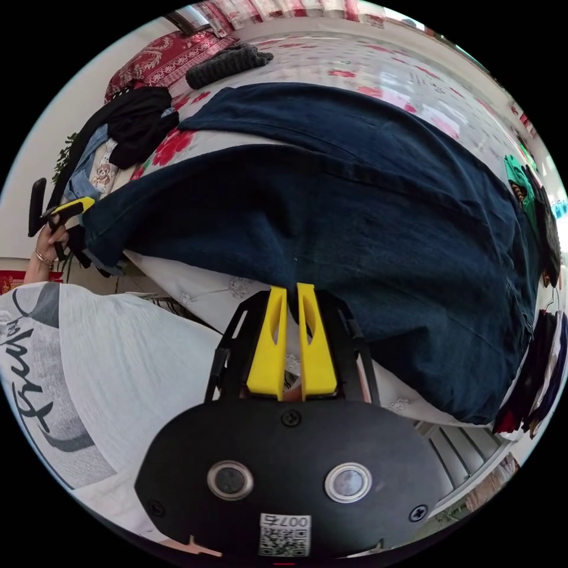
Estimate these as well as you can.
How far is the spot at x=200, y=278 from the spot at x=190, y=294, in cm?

3.9

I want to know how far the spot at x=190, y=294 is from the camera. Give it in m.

0.273

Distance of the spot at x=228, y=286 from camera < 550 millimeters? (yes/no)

Yes.

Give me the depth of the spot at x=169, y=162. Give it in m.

0.292

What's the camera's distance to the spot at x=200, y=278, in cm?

26.4

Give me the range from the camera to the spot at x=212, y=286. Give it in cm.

25.9

